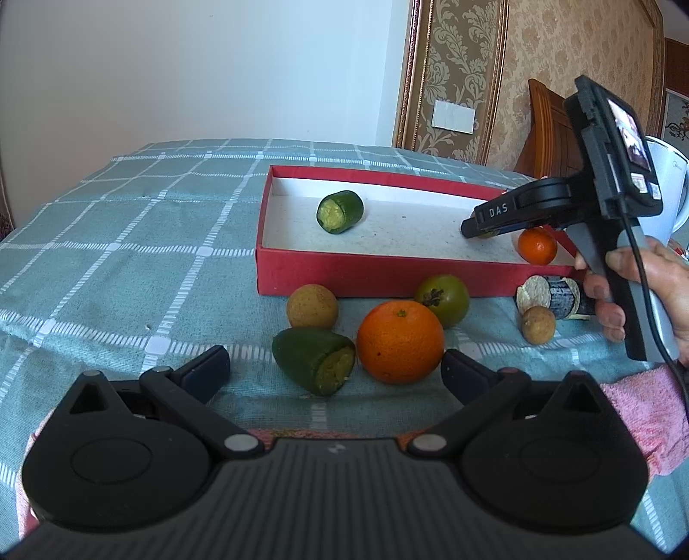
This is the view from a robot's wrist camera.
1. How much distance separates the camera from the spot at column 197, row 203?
~313mm
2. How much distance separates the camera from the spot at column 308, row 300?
~167mm
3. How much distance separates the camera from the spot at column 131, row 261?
~214mm
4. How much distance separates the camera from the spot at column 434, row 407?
~140mm
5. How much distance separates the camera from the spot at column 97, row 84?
~552mm
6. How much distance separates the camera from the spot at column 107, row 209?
~285mm
